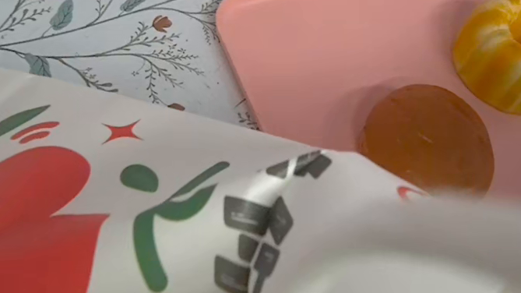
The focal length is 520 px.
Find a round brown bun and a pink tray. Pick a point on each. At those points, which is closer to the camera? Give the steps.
Round brown bun: pixel (424, 139), depth ≈ 34.3 cm
Pink tray: pixel (331, 37), depth ≈ 43.6 cm
Depths: 34.3 < 43.6
Answer: round brown bun
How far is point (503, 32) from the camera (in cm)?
40.8
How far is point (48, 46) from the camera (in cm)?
39.4
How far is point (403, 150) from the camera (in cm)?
34.4
